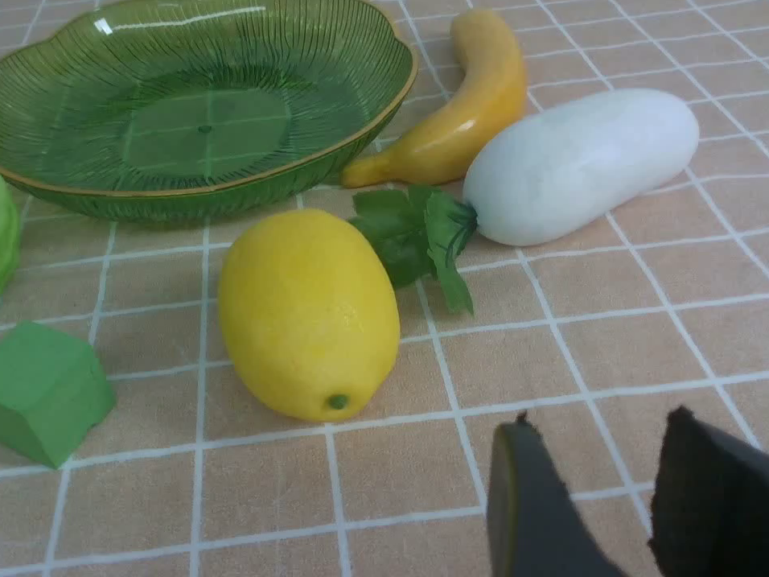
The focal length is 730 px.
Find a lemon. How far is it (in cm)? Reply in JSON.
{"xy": [308, 310], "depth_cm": 23.7}
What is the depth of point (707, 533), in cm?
9.5
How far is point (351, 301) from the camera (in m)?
0.241
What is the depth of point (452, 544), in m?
0.233
